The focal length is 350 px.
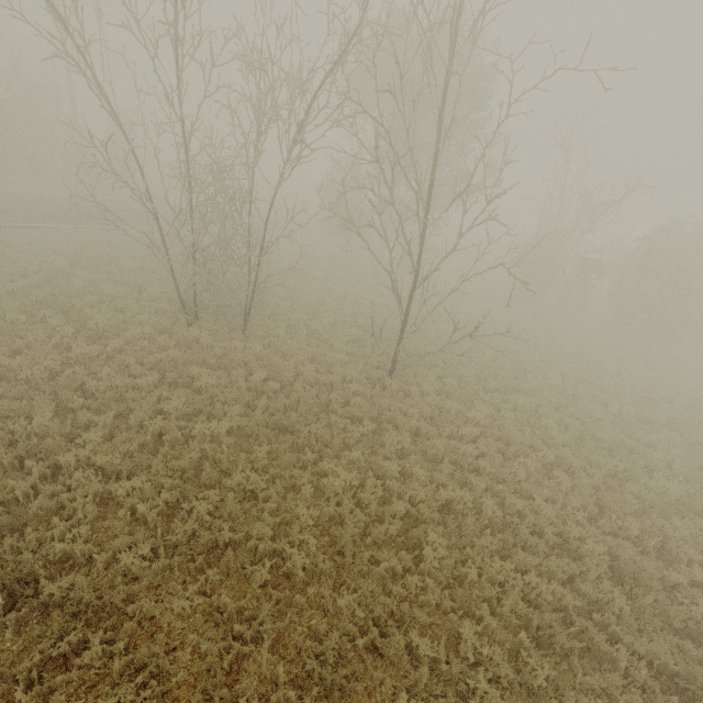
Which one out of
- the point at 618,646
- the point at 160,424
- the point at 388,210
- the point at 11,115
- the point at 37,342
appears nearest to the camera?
the point at 618,646

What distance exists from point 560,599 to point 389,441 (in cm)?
478

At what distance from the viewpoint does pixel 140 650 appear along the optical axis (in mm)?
5102

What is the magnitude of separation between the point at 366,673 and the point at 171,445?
20.6 ft

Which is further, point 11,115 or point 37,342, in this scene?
point 11,115

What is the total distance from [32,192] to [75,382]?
867 inches

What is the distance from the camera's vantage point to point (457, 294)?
73.7ft

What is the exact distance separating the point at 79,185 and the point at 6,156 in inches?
164

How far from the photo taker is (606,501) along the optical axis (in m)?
9.56

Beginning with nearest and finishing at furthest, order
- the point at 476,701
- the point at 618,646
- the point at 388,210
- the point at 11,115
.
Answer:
the point at 476,701
the point at 618,646
the point at 388,210
the point at 11,115

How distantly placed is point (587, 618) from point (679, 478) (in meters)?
7.34

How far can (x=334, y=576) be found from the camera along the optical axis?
6879mm

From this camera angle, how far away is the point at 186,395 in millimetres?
9695

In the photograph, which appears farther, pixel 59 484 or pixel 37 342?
pixel 37 342

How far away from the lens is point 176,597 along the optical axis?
589 cm

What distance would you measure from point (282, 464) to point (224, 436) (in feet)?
6.37

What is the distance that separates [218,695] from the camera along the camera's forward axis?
16.0 ft

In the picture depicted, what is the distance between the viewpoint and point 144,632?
559cm

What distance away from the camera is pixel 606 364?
1808 centimetres

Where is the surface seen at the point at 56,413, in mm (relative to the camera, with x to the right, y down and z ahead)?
(-7407, 1559, 8828)

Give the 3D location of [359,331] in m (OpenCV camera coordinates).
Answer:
(0.36, -0.89, 15.46)

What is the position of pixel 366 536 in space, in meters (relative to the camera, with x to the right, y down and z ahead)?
(0.33, 4.06, 7.71)

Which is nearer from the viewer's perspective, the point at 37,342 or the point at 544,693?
the point at 544,693
